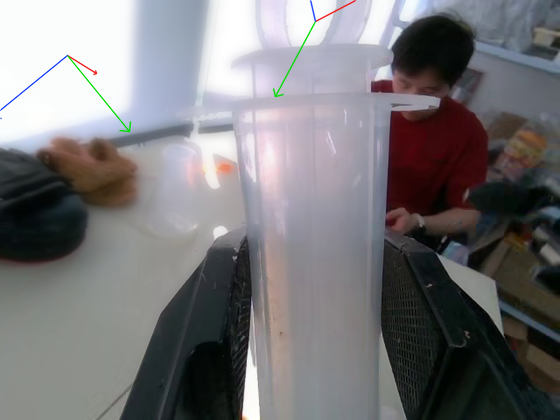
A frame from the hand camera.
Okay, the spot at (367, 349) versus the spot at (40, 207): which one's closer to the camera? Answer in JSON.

{"result": "spot at (367, 349)"}

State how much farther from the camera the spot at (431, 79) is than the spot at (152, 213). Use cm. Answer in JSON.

{"result_cm": 33.6}

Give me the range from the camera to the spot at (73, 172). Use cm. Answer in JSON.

{"result_cm": 51.3}

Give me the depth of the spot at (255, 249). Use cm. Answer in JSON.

{"result_cm": 8.8}

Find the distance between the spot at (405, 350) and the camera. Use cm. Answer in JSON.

{"result_cm": 7.4}

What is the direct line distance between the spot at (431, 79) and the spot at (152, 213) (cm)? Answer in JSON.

{"result_cm": 75.1}

